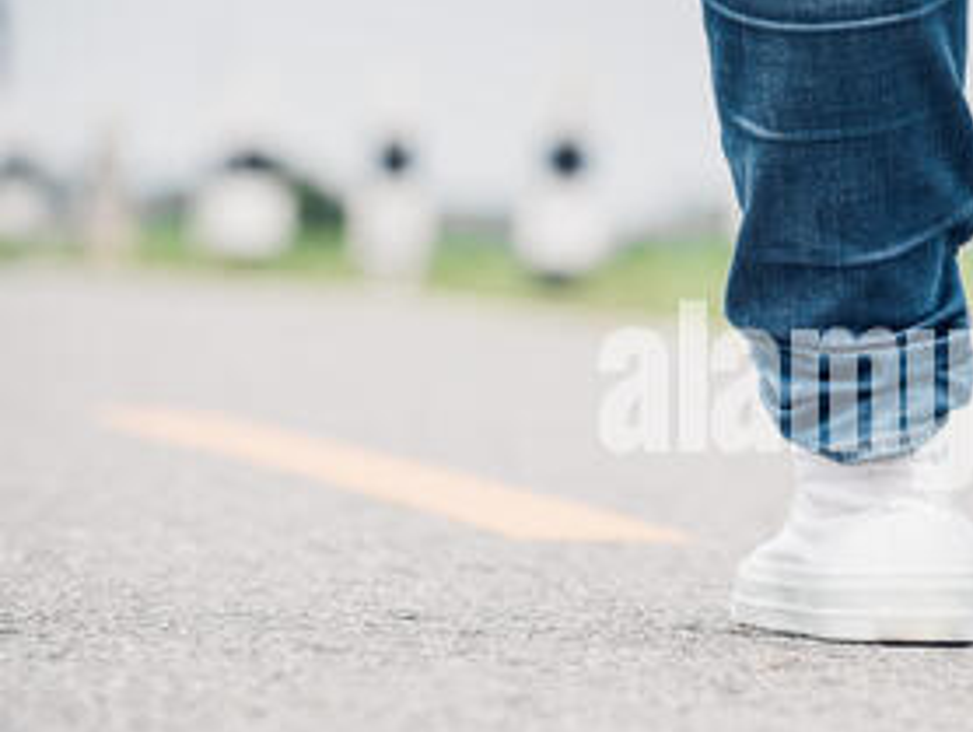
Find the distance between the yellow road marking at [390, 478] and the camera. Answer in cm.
287.3
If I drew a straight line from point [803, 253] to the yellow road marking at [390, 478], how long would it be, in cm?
102.1
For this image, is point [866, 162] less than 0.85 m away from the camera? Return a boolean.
false
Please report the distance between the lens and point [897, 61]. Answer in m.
1.877
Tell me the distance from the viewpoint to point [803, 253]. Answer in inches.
75.4
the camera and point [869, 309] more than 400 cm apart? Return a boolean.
false
